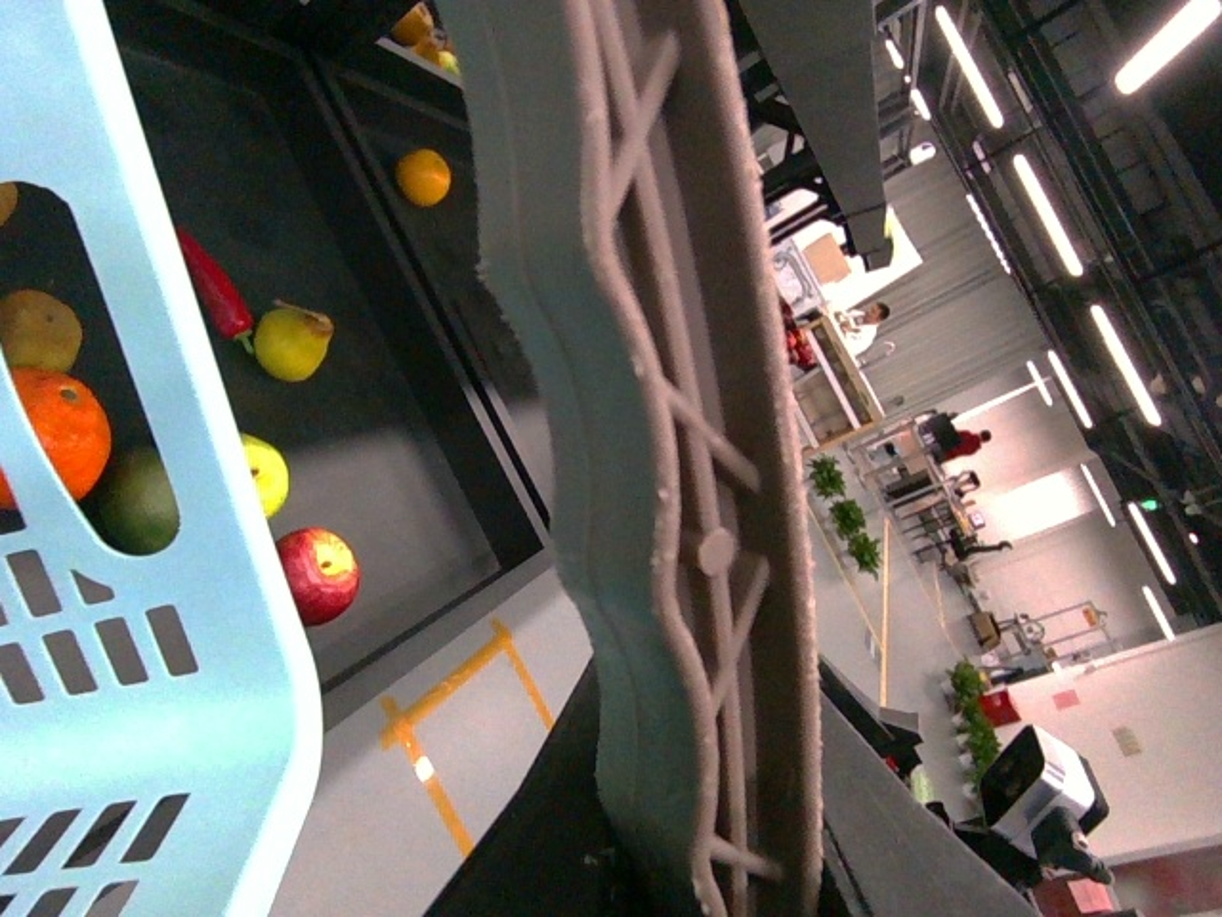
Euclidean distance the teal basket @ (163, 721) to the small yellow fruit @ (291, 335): 0.55 m.
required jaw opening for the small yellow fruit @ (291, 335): 0.06 m.
